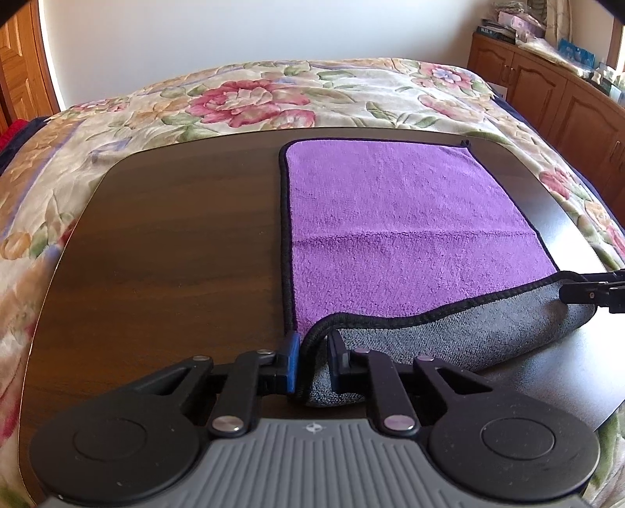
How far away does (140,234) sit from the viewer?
25.0 centimetres

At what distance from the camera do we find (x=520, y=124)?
0.539 meters

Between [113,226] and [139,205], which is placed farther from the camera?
[139,205]

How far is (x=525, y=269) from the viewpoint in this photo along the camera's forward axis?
0.233 meters

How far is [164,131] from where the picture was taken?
0.429 metres

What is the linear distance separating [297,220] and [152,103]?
60.3cm

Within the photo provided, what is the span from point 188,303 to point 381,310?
0.142 metres

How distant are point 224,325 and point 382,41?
5.502ft

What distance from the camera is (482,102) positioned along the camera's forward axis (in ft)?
2.009

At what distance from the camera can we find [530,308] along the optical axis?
0.192 metres

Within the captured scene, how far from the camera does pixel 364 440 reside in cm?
5.5

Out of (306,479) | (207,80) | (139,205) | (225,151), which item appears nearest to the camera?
(306,479)

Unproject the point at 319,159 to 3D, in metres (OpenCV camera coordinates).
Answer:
(0.005, -0.130, 0.322)

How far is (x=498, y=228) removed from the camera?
0.266 m

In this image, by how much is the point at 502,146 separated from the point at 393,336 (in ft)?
1.546

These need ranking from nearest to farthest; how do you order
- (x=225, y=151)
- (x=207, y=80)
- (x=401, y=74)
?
(x=225, y=151) → (x=207, y=80) → (x=401, y=74)

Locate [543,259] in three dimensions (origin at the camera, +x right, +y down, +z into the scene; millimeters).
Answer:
(246, -12, 242)

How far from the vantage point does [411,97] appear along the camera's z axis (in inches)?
21.75

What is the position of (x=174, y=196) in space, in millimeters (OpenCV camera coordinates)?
(-155, -82, 286)

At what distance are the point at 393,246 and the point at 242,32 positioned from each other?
1.493 metres

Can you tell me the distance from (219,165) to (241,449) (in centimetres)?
33.3

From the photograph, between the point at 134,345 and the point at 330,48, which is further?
the point at 330,48

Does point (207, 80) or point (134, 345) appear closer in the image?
point (134, 345)
